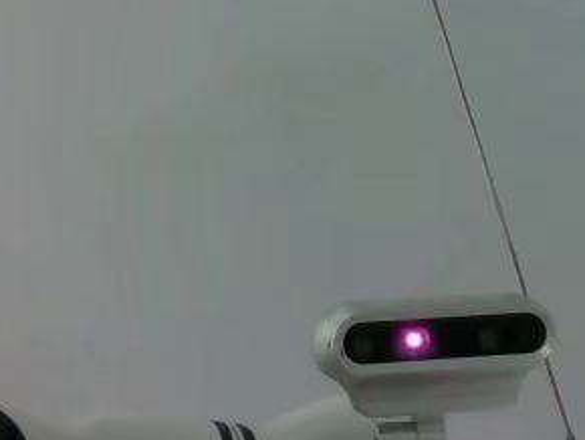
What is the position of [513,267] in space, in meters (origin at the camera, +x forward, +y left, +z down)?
(0.845, -0.154, 0.033)

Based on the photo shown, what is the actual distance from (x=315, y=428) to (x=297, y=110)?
14.67 inches

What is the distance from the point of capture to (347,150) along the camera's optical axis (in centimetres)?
86.2

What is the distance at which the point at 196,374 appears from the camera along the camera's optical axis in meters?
0.854

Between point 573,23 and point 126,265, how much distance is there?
14.18 inches

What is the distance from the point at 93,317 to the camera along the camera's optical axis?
33.99 inches

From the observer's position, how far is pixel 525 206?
0.849m

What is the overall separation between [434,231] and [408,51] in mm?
130

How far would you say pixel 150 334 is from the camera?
85.9 centimetres

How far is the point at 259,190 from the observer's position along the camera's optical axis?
864mm

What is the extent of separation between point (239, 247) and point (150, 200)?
7.1 centimetres

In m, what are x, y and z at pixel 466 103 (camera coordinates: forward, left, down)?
(0.859, -0.124, -0.082)

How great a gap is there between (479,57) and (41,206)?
32.7 cm

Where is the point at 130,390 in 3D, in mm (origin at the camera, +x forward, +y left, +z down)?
(856, 112, 118)

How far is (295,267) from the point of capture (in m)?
0.857

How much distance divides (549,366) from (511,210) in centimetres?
11.1

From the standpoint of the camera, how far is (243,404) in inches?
33.43

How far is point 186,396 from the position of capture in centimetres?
85.3
